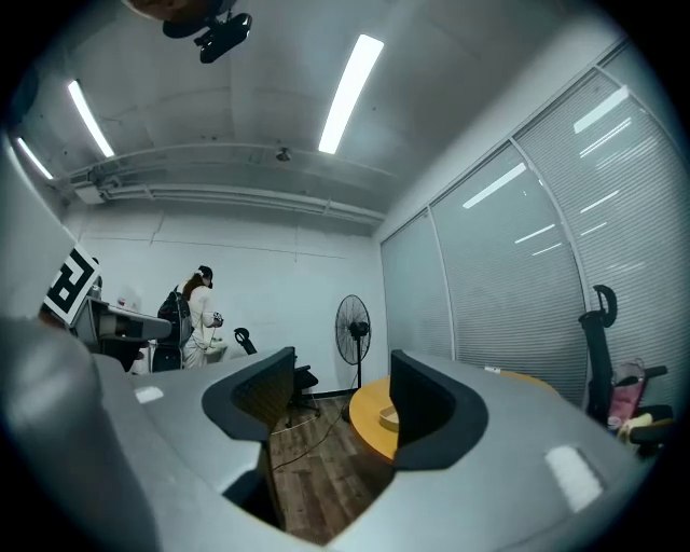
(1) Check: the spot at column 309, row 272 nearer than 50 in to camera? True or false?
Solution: False
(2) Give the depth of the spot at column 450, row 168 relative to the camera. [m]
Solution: 1.287 m.
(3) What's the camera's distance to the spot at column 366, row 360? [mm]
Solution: Maybe 2167 mm.
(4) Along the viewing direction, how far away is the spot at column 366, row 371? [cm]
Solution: That's 212.9 cm.
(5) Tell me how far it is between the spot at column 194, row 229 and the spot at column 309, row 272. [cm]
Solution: Looks like 188.9 cm.
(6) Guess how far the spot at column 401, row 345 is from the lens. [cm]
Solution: The depth is 185.0 cm.
